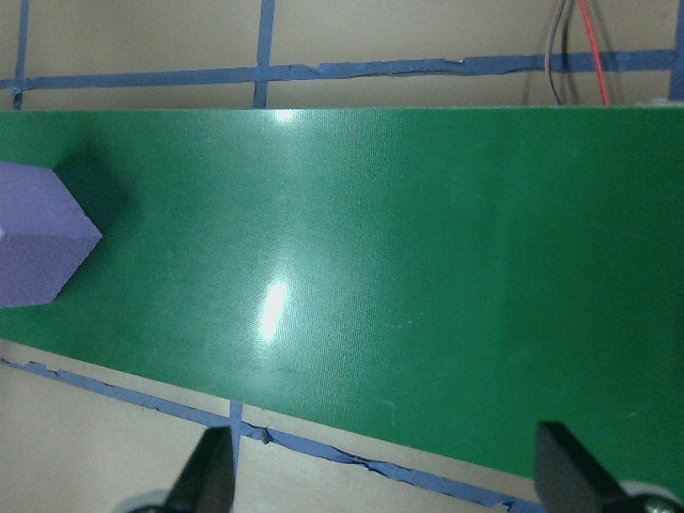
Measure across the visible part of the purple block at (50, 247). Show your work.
Actual span ≈ 7.9 cm
Edges: (50, 170), (50, 300)
Apparent span = 300 − 170 = 130 px
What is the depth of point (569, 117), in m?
0.193
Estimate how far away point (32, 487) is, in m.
0.430
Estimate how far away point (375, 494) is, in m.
0.305
